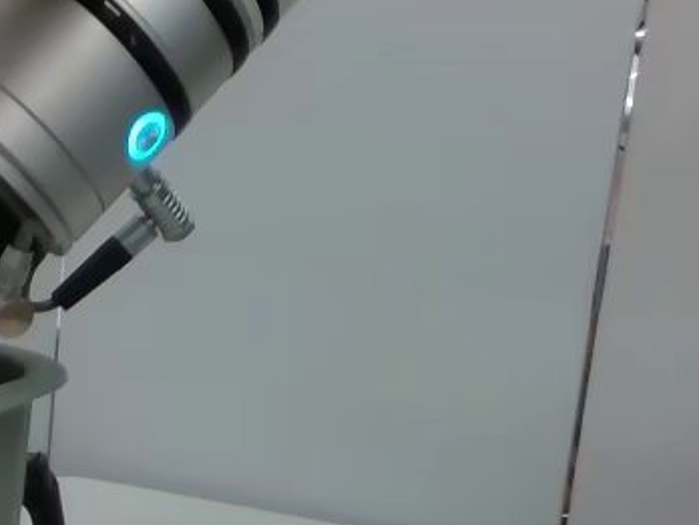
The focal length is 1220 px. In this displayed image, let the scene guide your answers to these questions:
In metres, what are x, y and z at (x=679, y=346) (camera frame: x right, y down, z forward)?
(0.219, 0.058, 0.844)

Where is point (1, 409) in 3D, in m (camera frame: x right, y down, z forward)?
(-0.073, 0.031, 0.251)

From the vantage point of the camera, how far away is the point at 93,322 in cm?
91.5

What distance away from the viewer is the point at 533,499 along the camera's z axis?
2.849 ft

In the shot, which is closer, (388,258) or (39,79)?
(39,79)

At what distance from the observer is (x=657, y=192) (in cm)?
84.0

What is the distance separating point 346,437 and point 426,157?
0.208 m

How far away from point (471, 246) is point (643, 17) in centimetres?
18.2

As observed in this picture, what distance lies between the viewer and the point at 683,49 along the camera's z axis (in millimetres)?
832

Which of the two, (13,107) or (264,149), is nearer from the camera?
(13,107)

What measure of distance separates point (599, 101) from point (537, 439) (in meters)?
0.232

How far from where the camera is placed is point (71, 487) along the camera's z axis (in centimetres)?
88.0

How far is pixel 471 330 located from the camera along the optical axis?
0.868 m

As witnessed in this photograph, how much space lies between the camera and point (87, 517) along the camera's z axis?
81.1 centimetres

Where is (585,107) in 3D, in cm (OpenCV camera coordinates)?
(15.5, -10.1, 84.5)

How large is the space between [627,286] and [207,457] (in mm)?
324

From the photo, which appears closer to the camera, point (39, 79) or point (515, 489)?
point (39, 79)

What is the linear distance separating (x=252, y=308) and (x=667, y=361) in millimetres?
289

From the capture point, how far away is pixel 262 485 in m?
0.902

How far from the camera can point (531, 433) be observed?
866mm

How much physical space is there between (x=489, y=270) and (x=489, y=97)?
11.7 centimetres
